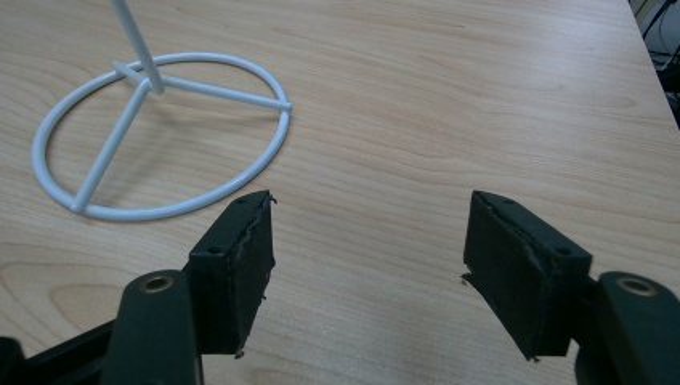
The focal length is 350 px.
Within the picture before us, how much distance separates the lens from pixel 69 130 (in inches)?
7.64

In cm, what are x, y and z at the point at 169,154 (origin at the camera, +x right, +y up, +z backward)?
(-9.0, 2.0, -18.4)

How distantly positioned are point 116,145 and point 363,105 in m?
0.133

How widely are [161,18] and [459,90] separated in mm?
238

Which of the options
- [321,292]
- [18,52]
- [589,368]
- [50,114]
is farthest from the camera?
[18,52]

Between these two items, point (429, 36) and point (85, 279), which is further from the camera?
point (429, 36)

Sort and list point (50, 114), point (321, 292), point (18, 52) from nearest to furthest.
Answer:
point (321, 292), point (50, 114), point (18, 52)

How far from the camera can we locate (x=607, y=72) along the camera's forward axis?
0.239 metres

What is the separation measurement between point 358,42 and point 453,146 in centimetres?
11.8

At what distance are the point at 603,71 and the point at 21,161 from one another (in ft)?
1.179

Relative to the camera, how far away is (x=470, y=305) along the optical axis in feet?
0.449

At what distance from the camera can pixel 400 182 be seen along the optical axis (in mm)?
175

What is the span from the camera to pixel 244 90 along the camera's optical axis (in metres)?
0.220

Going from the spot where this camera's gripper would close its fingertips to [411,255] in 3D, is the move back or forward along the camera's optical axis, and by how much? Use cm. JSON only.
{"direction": "forward", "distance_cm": 3.7}

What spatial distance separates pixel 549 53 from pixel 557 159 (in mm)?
113

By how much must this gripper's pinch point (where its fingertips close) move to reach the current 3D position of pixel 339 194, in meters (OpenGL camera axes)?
(-0.009, 0.005, -0.057)

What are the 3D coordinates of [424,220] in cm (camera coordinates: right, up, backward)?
(3.9, -1.3, -16.1)

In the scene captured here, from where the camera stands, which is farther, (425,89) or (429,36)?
(429,36)

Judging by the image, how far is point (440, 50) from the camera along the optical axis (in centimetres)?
25.3

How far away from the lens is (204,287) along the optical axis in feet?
0.221

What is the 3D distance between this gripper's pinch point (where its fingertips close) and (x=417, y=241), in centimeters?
5.2

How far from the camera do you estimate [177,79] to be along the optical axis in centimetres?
17.7

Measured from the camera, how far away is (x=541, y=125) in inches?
8.01

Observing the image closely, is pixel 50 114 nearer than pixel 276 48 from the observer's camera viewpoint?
Yes

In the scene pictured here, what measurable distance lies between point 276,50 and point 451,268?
19.2 cm

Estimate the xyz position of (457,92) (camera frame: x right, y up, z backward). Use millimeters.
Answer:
(76, 64, -222)

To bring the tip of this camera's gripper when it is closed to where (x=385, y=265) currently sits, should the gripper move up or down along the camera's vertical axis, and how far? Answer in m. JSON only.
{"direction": "down", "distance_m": 0.024}
